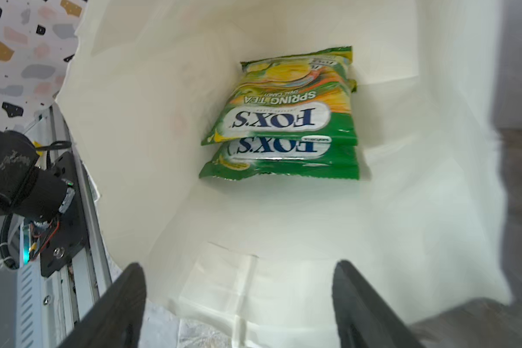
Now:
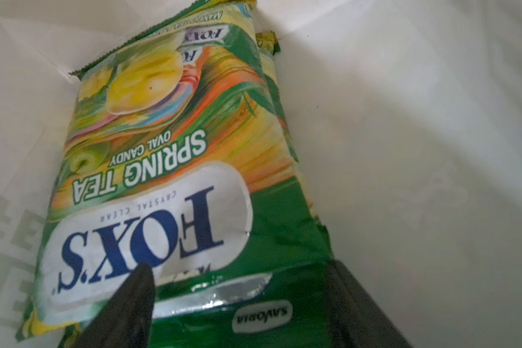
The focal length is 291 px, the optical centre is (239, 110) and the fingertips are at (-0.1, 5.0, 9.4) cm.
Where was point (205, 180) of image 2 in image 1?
[311, 106]
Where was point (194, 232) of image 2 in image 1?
[302, 120]
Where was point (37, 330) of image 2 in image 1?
[217, 139]
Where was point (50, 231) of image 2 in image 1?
[230, 109]
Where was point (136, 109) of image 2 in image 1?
[281, 80]
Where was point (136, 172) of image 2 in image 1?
[276, 100]
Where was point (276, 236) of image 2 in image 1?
[338, 127]
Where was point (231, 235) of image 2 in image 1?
[319, 122]
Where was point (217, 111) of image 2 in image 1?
[323, 87]
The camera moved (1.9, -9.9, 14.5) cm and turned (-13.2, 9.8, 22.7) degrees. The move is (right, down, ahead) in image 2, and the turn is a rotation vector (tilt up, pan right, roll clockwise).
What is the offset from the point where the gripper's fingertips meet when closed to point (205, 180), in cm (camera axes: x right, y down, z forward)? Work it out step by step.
In image 1: (311, 106)
Lens distortion: small
With the camera's turn undone = (311, 106) rotated by (13.2, -9.8, -22.7) degrees = (242, 22)
Shift in y = 22 - 180 = -158 px
Pixels from centre = 22 - 110 = -88 px
Depth = (focal length * move down - pixels from centre * move ahead) / shift = (291 * (-9.9) - (-88) * 14.5) / (-158) = (-2880.9 - (-1276)) / (-158) = -1604.9 / (-158) = 10.2 cm
Right of the camera = (x - centre x) * depth / focal length = (205 - 239) * 10.2 / 291 = -1.2 cm
Down from the camera = (y - centre y) * depth / focal length = (180 - 110) * 10.2 / 291 = 2.5 cm
From the fingertips = (right, down, depth) - fingertips = (-1.2, 2.5, 10.2) - (-0.1, 5.0, 9.4) = (-1.1, -2.5, 0.8) cm
Between the fingers? no
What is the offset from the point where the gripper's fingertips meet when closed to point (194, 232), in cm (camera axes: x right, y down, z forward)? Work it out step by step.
In image 1: (302, 120)
Lens distortion: small
With the camera's turn undone = (302, 120) rotated by (13.2, -9.8, -22.7) degrees = (239, 39)
Shift in y = 39 - 232 = -193 px
Pixels from centre = 39 - 110 = -71 px
Depth = (focal length * move down - pixels from centre * move ahead) / shift = (291 * (-9.9) - (-71) * 14.5) / (-193) = (-2880.9 - (-1029.5)) / (-193) = -1851.4 / (-193) = 9.6 cm
Right of the camera ≈ -1.5 cm
Down from the camera ≈ 3.7 cm
From the fingertips = (right, down, depth) - fingertips = (-1.5, 3.7, 9.6) - (-0.1, 5.0, 9.4) = (-1.4, -1.3, 0.2) cm
Between the fingers? maybe
